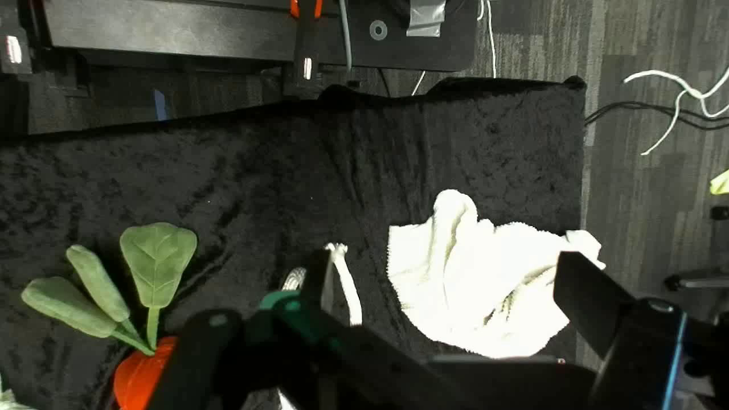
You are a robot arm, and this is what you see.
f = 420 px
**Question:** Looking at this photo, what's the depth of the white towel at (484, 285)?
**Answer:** 19.0 inches

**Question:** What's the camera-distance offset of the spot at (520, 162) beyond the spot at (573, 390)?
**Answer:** 16.8 inches

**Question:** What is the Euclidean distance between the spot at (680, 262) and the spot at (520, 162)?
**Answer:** 76.9 inches

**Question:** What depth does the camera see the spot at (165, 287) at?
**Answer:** 15.6 inches

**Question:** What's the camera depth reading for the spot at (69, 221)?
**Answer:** 15.1 inches

